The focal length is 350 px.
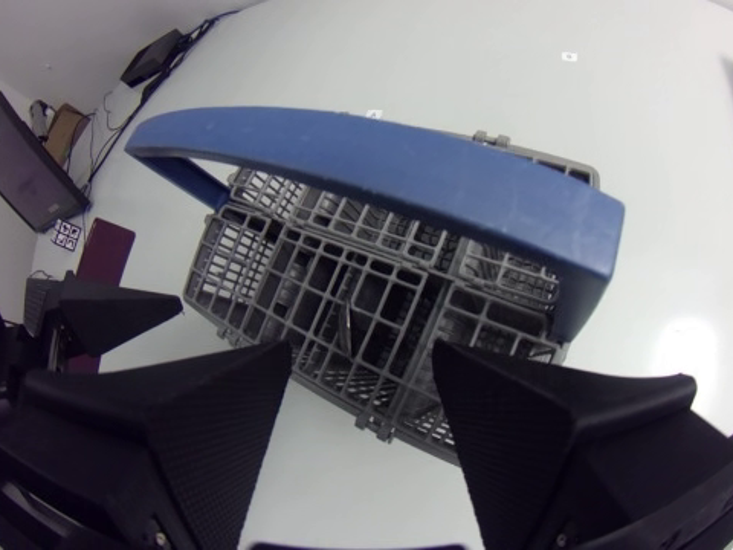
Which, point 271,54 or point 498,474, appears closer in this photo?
point 498,474

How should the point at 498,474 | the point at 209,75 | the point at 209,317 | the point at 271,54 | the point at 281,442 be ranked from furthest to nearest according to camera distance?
the point at 209,75 → the point at 271,54 → the point at 281,442 → the point at 209,317 → the point at 498,474

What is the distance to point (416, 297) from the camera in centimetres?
15.4

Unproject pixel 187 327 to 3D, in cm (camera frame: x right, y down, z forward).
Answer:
(-21.3, 6.5, 37.2)

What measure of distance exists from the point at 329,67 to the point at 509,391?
0.46 meters

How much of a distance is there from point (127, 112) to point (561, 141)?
988mm

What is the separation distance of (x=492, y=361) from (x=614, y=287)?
0.699ft

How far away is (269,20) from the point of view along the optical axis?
1.719ft

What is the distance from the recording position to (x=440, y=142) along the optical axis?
0.202 ft

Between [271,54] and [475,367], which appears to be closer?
[475,367]

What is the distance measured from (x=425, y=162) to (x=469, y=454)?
75mm

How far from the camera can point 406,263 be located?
0.16 metres

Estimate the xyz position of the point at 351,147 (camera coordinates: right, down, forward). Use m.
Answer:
(-0.003, -0.026, 0.067)

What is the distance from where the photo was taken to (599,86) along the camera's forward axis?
25.4 cm

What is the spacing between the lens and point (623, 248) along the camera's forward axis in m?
0.22

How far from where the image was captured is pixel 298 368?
0.17m

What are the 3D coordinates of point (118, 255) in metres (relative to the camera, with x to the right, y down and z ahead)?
(-0.429, -0.027, 0.489)

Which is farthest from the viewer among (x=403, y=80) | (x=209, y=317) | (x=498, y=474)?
(x=403, y=80)

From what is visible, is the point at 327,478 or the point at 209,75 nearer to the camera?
the point at 327,478

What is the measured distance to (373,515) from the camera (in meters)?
0.24

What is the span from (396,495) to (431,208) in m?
0.26

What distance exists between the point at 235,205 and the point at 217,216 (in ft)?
0.05

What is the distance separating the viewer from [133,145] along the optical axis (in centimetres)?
12.3
